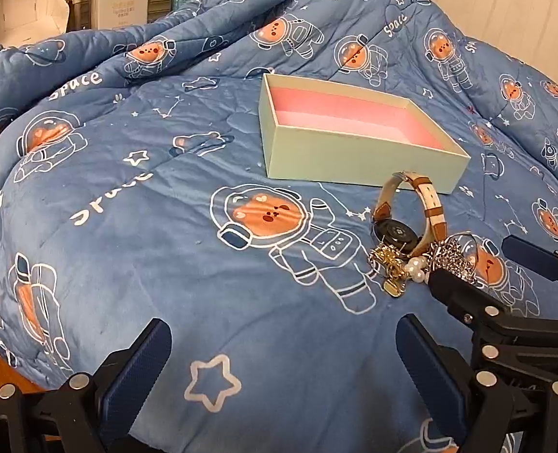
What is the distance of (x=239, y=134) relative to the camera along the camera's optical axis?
29.3 cm

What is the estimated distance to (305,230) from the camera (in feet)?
0.651

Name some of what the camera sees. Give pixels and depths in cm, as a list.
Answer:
- blue space-bear quilt [141, 224]: 17.4 cm
- pale green box [349, 151]: 23.1 cm

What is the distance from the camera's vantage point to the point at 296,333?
0.141 m

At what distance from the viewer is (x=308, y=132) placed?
0.216 meters

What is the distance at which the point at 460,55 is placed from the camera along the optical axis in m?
0.434

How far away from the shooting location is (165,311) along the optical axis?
0.137 metres

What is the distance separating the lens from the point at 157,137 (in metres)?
0.257

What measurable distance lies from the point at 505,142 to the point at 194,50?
60.8 cm

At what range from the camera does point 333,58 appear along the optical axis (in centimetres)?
43.3

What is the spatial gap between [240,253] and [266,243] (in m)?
0.019

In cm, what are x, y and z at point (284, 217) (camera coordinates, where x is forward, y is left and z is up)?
(20.7, -0.4, 0.6)

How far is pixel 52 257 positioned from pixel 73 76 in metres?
0.273

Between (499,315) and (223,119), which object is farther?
(223,119)

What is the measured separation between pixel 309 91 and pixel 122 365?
13.40 inches

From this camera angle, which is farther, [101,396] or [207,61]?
[207,61]

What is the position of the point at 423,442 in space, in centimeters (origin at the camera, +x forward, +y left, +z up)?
(10.3, -7.0, -10.5)

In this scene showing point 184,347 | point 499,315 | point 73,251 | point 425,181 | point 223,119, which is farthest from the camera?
point 223,119
